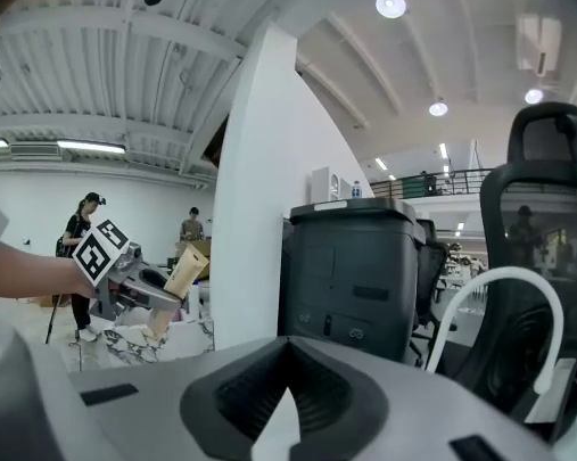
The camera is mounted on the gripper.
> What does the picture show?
A wide-angle view of a large white indoor space with a dark storage bin, a mesh-backed chair, a hand-held device with square black-and-white markers, and people in the background.
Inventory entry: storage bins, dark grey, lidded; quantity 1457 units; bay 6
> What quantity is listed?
1457 units
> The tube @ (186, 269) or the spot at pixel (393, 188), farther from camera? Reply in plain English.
The spot at pixel (393, 188) sits farther back.
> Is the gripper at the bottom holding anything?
No, nothing can be seen held in the gripper at the bottom.
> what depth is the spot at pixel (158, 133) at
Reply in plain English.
About 2.08 m.
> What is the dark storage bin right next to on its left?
A white pillar or wall
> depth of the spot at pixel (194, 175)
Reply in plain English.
Approximately 3.29 m.
